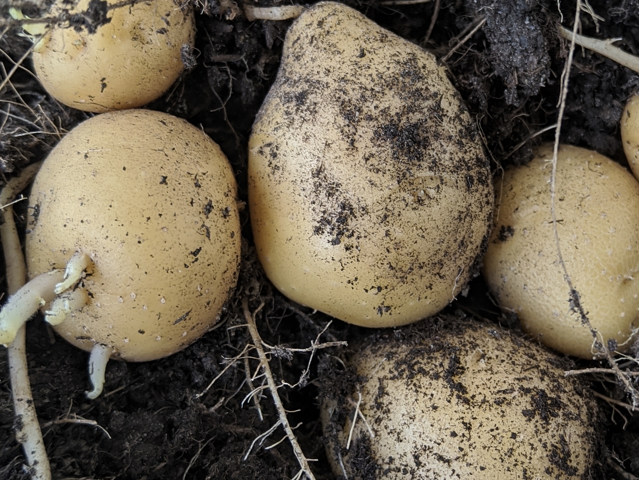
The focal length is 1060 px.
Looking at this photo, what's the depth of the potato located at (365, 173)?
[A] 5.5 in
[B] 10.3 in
A
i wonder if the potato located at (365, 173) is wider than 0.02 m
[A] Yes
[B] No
A
